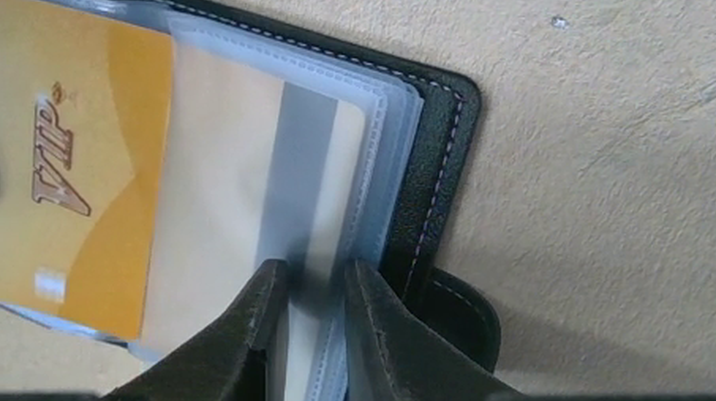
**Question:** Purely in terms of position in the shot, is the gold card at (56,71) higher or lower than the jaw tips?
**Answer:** higher

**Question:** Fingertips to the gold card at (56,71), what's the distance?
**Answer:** about 2.9 inches

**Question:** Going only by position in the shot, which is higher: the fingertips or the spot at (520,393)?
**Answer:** the fingertips

